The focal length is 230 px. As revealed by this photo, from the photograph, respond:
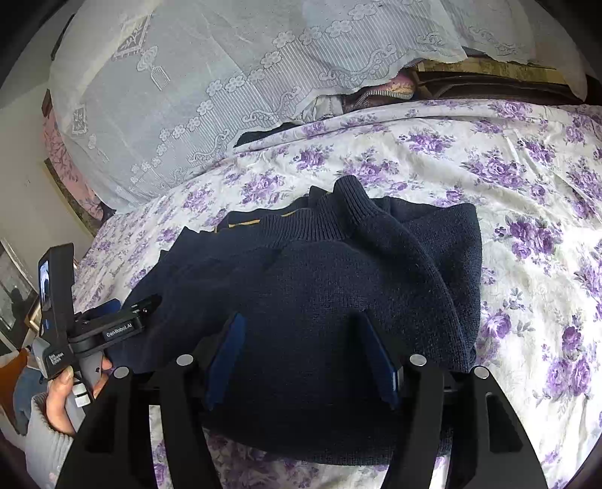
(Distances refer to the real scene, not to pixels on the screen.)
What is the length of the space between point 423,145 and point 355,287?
0.200 metres

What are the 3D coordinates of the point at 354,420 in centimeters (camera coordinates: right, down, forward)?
(2.3, 7.3, 8.3)

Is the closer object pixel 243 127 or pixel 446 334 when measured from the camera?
pixel 446 334

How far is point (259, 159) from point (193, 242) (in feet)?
0.667

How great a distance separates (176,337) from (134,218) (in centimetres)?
70.0

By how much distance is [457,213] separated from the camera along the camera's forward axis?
0.456 feet

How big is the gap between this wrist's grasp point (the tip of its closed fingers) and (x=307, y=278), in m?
0.028

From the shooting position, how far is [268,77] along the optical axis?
40.3 centimetres

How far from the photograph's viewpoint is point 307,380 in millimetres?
103

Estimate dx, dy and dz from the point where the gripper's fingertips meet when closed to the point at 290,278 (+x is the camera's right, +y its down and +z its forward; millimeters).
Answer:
(-9, -22, 19)

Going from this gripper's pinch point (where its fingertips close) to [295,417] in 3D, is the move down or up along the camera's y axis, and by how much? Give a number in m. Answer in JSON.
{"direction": "down", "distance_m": 0.040}

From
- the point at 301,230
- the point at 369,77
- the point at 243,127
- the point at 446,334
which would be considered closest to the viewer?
the point at 446,334

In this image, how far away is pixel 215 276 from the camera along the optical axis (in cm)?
18.1

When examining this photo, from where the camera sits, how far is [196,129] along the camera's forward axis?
0.524 meters

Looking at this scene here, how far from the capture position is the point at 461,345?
3.27 inches

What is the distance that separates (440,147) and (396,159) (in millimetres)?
56

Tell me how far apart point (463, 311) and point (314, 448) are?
98mm

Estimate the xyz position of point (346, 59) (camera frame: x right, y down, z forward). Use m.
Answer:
(0.084, -0.379, 0.321)

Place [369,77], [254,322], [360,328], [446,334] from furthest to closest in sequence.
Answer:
[369,77] > [254,322] > [360,328] > [446,334]

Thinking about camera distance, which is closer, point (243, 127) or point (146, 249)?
point (146, 249)

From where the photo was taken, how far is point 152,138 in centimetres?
55.0

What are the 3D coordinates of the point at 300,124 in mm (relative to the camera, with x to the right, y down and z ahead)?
(-5, -302, 471)

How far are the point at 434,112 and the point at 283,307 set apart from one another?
0.304m

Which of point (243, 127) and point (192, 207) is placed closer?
point (192, 207)

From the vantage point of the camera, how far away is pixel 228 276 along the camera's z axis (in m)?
0.171

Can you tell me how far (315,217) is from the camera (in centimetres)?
20.7

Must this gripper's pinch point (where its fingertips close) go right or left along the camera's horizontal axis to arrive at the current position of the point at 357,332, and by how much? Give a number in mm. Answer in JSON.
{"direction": "right", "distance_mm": 27}
